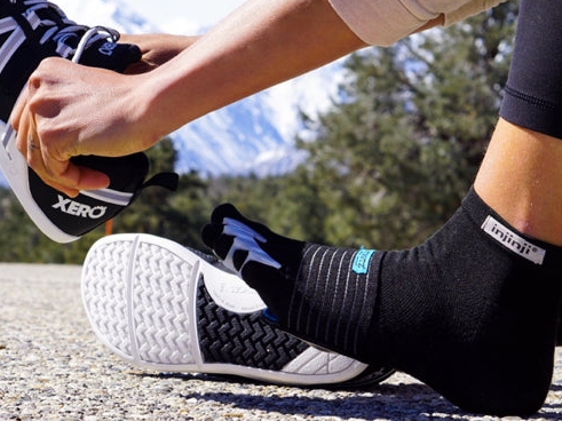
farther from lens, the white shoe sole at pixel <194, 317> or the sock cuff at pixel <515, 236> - the white shoe sole
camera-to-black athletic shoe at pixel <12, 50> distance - 40.4 in
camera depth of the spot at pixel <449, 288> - 34.6 in
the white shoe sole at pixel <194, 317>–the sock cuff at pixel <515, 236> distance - 10.7 in
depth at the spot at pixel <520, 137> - 32.3 in
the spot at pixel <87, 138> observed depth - 34.7 in
